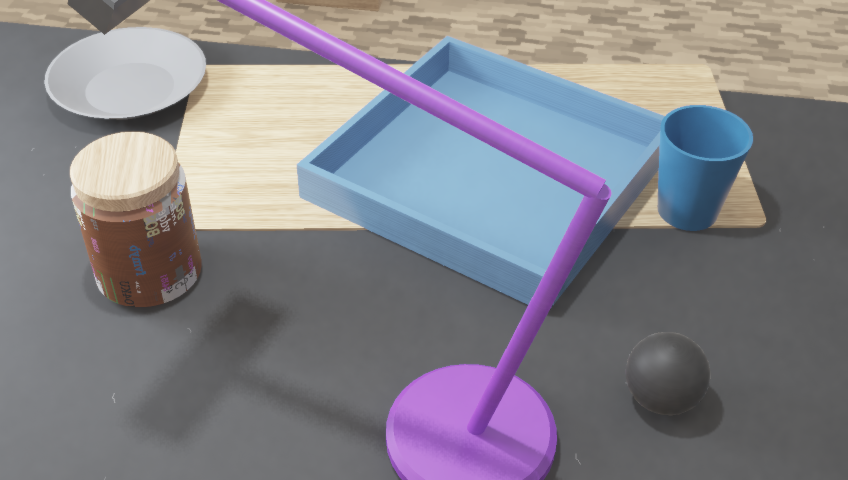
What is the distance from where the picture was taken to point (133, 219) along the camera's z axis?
740 millimetres

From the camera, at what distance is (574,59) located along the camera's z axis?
2.491 metres

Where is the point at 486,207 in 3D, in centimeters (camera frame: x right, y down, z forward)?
(5.2, -2.7, 88.5)

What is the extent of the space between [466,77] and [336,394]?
1.280 ft

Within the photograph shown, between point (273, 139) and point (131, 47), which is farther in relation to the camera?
point (131, 47)

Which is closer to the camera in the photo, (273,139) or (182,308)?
(182,308)

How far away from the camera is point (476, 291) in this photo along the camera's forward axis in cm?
82.3

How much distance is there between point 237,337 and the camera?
78.7 centimetres

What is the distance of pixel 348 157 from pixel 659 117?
0.891 ft

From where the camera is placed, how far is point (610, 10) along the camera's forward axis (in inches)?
104.23

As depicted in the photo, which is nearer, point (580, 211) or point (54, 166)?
point (580, 211)

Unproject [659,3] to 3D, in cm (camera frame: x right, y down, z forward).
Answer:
(59.1, -59.3, 267.4)

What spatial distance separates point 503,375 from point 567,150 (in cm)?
34.2

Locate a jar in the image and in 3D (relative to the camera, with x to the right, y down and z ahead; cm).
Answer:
(136, 218), at (-20.0, -1.5, 74.1)

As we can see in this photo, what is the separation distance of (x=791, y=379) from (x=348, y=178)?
15.35 inches

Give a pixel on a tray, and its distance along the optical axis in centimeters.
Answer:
(480,174), 91.5 centimeters

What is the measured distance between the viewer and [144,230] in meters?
0.749

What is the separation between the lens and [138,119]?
3.199 ft

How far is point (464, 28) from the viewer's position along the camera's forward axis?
8.470 feet
